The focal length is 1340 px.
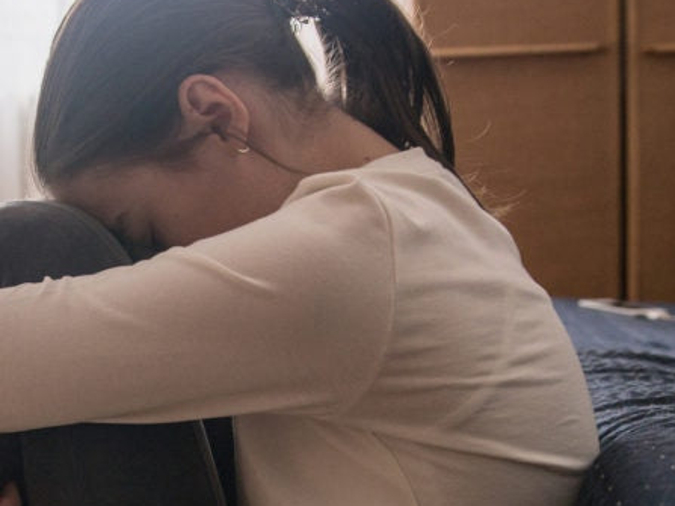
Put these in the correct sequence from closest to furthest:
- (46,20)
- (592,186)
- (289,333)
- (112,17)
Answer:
(289,333)
(112,17)
(592,186)
(46,20)

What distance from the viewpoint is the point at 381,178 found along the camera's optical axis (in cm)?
79

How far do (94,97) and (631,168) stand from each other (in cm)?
182

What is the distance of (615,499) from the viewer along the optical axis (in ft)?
2.31

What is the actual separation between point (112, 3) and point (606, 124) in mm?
1797

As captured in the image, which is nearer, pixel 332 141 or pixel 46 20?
pixel 332 141

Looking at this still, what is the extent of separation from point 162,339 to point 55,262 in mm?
130

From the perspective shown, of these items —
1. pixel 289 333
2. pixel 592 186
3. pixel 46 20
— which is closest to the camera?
pixel 289 333

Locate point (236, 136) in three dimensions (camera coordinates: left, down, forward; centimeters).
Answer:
(6, -7, 85)

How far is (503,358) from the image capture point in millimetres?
774

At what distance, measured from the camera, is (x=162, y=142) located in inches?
33.1

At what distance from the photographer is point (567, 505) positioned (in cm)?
80

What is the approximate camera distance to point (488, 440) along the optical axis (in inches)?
30.0

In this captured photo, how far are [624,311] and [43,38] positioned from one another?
158 centimetres

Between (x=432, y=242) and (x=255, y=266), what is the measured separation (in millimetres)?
110

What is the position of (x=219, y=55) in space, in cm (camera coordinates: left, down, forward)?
(7, -12, 85)

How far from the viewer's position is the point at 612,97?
2.53 metres

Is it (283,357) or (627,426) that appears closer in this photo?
(283,357)

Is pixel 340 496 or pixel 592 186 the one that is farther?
pixel 592 186

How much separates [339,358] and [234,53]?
24cm

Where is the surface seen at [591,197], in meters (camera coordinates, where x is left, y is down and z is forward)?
(-0.45, -0.10, 2.53)

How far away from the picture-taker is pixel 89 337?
706 mm

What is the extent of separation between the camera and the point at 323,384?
724mm
